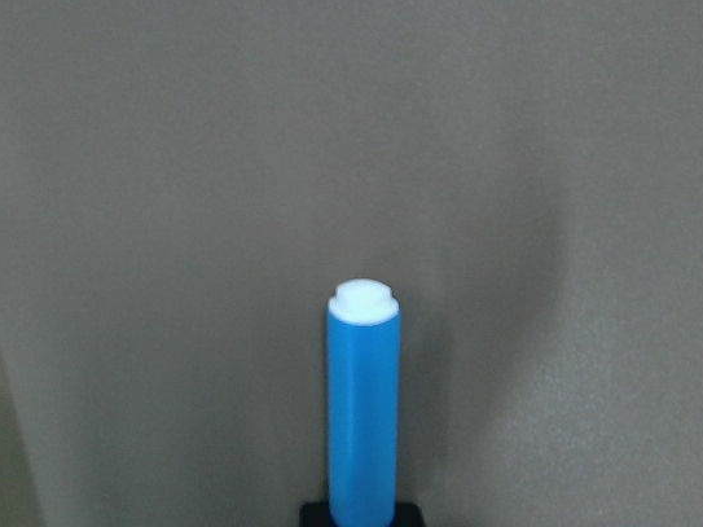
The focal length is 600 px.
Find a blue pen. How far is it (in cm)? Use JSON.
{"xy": [364, 312], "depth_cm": 12.2}
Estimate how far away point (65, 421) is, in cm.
14.8
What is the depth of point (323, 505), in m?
0.145
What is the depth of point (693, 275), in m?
0.128
